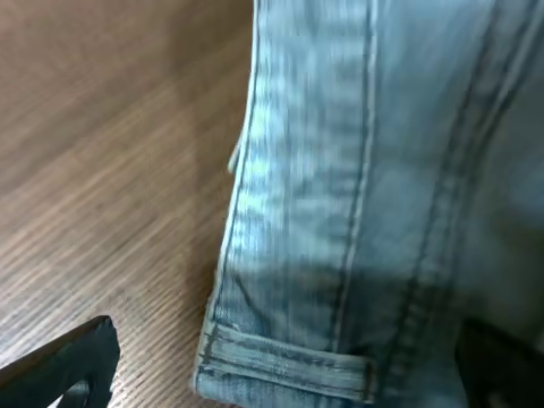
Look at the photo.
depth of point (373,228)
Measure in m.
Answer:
0.116 m
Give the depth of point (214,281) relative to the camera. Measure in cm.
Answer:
12.7 cm
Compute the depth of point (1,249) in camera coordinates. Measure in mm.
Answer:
128 mm
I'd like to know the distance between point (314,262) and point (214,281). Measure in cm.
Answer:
3.5 cm
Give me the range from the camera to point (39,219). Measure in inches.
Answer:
5.1 in
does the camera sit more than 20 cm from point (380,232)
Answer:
no
